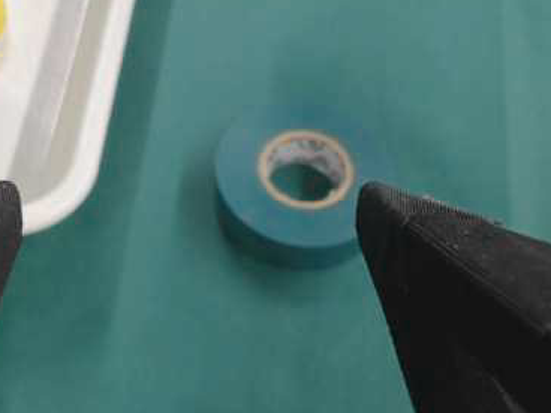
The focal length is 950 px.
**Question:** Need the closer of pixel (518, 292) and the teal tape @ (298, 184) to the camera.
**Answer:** Pixel (518, 292)

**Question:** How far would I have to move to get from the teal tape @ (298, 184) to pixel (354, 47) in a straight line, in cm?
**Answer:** 8.6 cm

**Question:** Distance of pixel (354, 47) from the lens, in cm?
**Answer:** 44.4 cm

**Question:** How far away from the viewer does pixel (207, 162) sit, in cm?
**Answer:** 39.9 cm

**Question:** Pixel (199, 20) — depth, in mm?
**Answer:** 443 mm

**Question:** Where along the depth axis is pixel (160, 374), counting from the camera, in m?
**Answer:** 0.346 m

